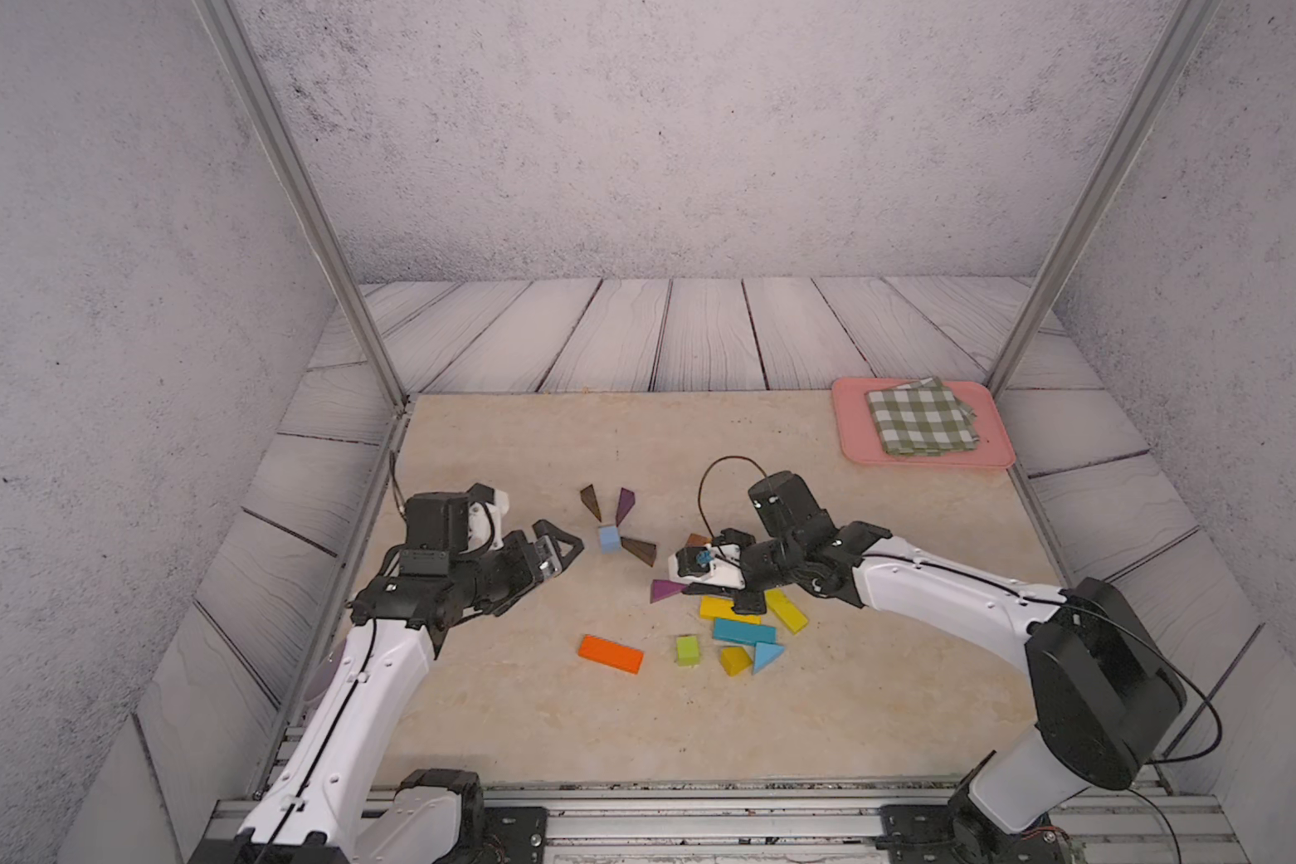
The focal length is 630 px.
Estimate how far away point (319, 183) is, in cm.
94.8
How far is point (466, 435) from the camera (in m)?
1.187
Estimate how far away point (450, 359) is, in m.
1.207
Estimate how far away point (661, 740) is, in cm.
82.7
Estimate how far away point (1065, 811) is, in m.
0.772
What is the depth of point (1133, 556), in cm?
91.7
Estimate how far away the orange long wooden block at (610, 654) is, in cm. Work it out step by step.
Edges: (579, 645), (640, 663)
Physical size ~ 9.2 cm
Size in the image = sqrt((640 - 579)**2 + (663 - 645)**2) = 64 px
Distance from the camera = focal length * physical size / size in the image = 630 * 9.2 / 64 = 90.6 cm
